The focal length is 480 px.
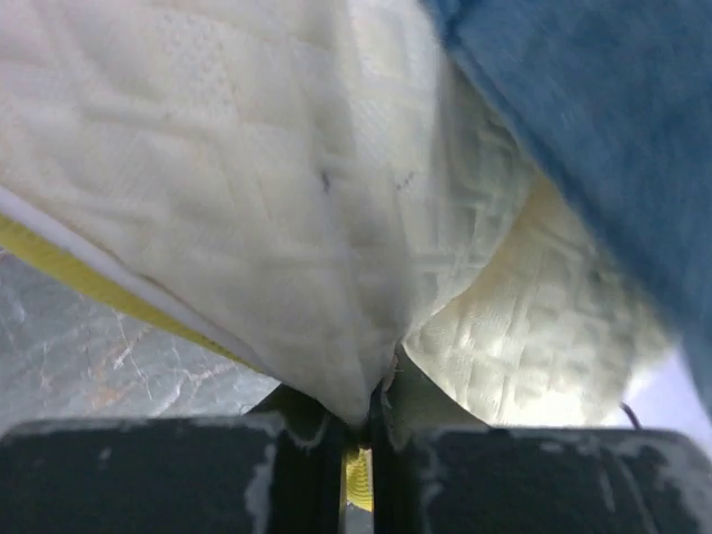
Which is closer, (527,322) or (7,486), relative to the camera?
(7,486)

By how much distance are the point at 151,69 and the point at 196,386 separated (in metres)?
0.173

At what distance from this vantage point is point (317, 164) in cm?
10.2

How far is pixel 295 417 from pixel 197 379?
170 mm

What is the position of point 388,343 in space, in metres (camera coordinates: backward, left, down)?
(-0.107, -0.007, 0.017)

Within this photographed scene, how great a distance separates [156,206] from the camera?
9.4 centimetres

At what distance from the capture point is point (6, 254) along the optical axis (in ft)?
0.540

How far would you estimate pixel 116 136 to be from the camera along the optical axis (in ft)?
0.298

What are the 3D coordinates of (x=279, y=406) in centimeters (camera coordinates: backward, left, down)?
(-8.2, 1.3, 2.4)

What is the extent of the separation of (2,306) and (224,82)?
13.2cm

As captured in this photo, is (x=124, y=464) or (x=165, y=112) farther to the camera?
(x=165, y=112)

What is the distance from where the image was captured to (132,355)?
20.6 cm

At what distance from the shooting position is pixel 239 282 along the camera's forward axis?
0.318 ft

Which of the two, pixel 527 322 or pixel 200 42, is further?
pixel 527 322

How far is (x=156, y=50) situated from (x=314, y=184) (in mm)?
38

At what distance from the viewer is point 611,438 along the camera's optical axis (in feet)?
0.106

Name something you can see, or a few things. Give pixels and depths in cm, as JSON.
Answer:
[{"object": "cream pillow", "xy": [223, 167], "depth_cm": 9.6}]

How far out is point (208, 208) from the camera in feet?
0.313
